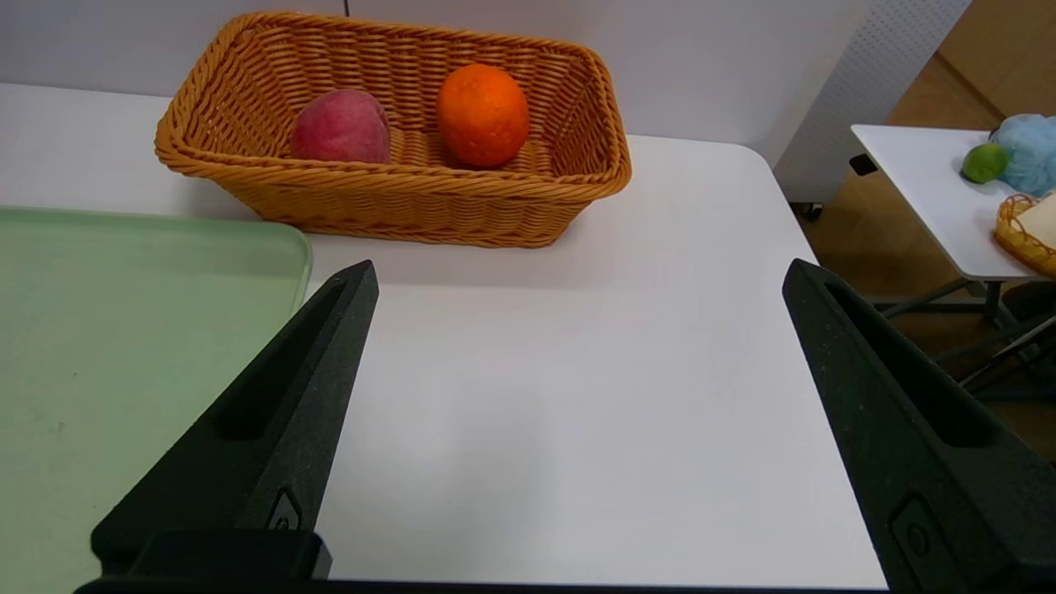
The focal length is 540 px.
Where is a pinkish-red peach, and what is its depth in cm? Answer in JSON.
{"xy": [341, 126], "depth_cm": 35.3}
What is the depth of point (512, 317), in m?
0.374
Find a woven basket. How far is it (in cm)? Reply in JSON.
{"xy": [395, 198], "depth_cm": 34.5}
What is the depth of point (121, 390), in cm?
30.2
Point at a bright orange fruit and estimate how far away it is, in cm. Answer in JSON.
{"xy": [483, 115], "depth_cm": 39.5}
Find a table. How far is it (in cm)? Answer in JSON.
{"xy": [544, 395], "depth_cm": 33.8}
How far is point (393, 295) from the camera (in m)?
0.372
